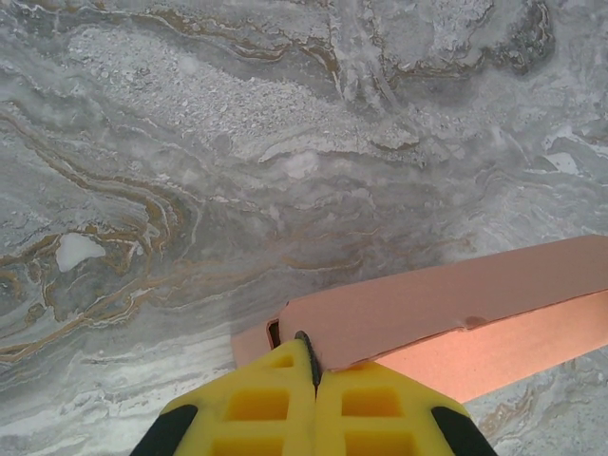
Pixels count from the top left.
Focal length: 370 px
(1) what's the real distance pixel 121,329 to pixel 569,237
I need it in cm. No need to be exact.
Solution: 33 centimetres
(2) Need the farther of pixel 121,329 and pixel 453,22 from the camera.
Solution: pixel 453,22
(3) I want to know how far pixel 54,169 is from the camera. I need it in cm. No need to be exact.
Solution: 19 centimetres
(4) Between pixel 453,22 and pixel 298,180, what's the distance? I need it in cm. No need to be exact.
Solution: 21 centimetres
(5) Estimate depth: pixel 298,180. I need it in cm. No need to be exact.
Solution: 23 centimetres
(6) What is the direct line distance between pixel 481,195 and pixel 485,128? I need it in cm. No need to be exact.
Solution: 6 centimetres
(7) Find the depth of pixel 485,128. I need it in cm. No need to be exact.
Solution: 30 centimetres
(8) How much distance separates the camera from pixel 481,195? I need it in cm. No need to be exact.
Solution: 28 centimetres
